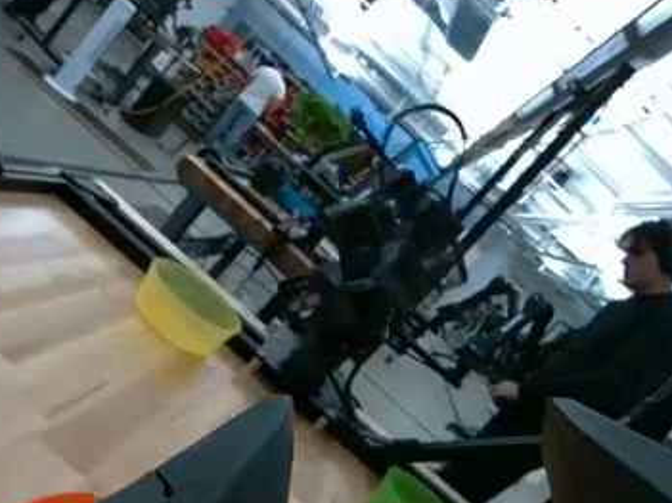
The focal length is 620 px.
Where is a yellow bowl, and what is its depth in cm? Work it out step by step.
Pixel: (188, 312)
Edge pixels: (144, 281), (229, 337)
Size in pixels = √((229 − 144)² + (337 − 281)²) = 102 px
Physical size ≈ 10.3 cm
Distance from the camera = focal length × physical size / size in pixels = 620 × 10.3 / 102 = 62.6 cm
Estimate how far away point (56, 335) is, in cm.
48.6
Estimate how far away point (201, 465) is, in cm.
7.7
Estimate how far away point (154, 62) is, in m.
4.894
